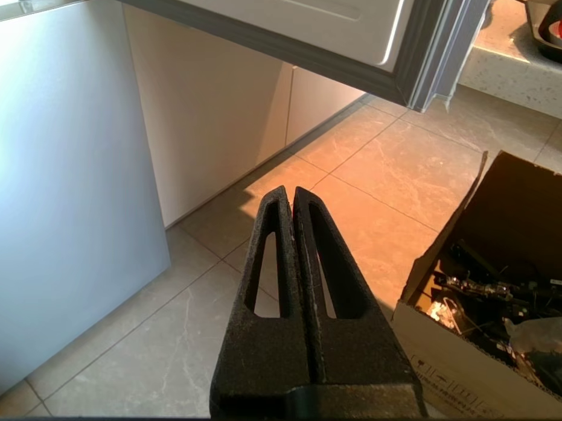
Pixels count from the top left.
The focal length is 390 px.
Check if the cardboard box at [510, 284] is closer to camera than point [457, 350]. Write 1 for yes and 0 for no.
0

